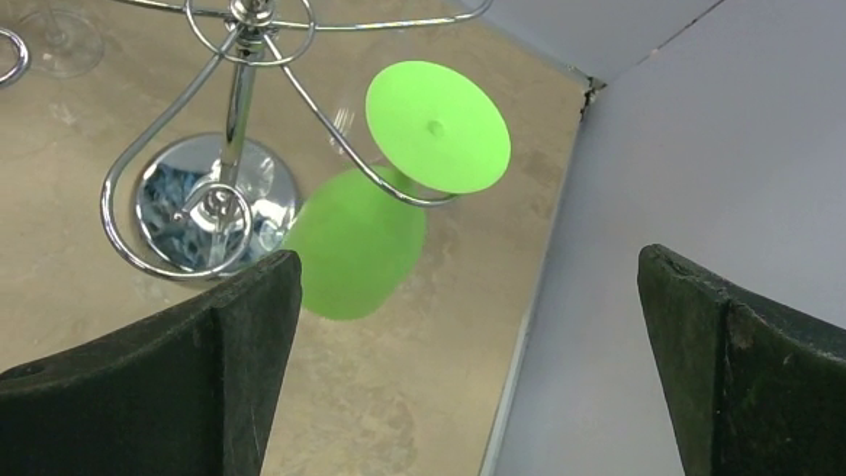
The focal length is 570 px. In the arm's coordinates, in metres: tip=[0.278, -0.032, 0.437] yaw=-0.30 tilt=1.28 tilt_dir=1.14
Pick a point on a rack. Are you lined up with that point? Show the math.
Rack: pixel (214, 203)
Spot straight below the gripper: (278, 365)
Offset right in the image ~ -0.075 m
Offset up in the image ~ 0.136 m
Image right, in the arm's axes = (cos(yaw), sin(yaw)) = (cos(-0.30), sin(-0.30)) = (0.955, -0.296)
Image up, in the arm's axes = (-sin(yaw), cos(yaw)) = (0.296, 0.955)
Move = offset right * image right + offset up * image up = -0.075 * (0.955, -0.296) + 0.136 * (0.296, 0.955) = (-0.031, 0.152) m
Goal = tip + move = (0.278, -0.032) + (-0.031, 0.152) = (0.247, 0.120) m
Distance to move = sqrt((-0.031)**2 + 0.152**2) = 0.155 m
Lined up (within 0.02 m)? 0.155 >= 0.02, so no
